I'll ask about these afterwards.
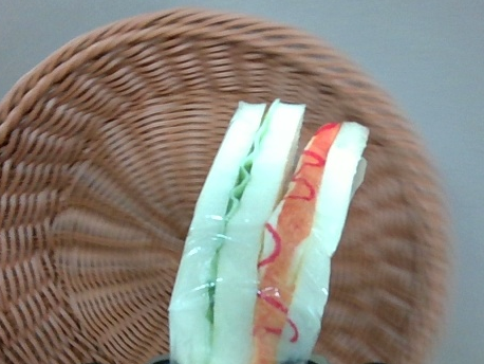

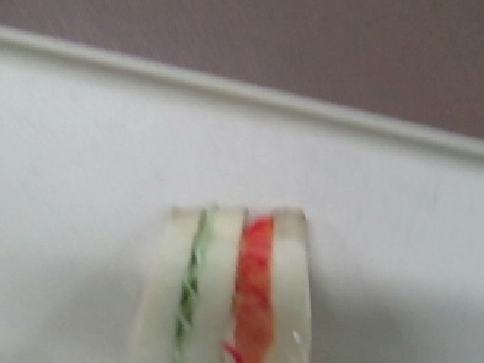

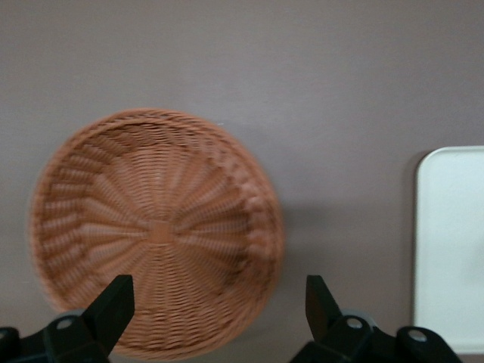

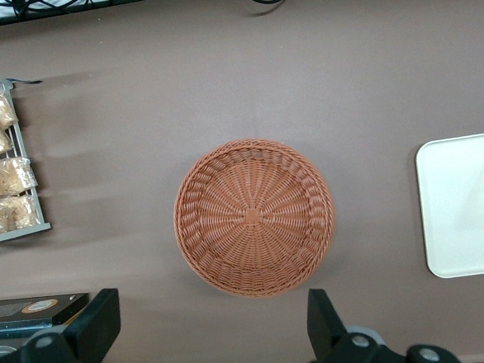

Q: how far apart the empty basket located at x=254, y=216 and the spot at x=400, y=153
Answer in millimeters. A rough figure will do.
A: ~302 mm.
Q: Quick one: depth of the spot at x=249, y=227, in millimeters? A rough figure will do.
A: ~620 mm.
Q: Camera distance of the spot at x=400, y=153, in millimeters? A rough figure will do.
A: ~611 mm.
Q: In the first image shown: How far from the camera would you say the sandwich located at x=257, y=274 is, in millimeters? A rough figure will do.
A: ~117 mm.
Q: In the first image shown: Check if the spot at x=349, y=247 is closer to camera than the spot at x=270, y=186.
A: No.
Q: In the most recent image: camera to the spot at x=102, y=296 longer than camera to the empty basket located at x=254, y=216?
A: No.
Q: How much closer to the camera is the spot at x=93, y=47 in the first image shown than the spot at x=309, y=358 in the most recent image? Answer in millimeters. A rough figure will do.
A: 407 mm.
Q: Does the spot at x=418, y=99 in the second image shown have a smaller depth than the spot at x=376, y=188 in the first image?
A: Yes.
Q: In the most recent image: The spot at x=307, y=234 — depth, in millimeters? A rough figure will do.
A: ~605 mm.
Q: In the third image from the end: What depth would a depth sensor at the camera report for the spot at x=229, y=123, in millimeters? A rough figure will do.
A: ~200 mm.
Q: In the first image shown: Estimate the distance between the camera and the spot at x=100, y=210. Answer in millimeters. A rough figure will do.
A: ~285 mm.
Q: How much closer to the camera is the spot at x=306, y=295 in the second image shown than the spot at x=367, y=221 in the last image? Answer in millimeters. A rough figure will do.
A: 454 mm.
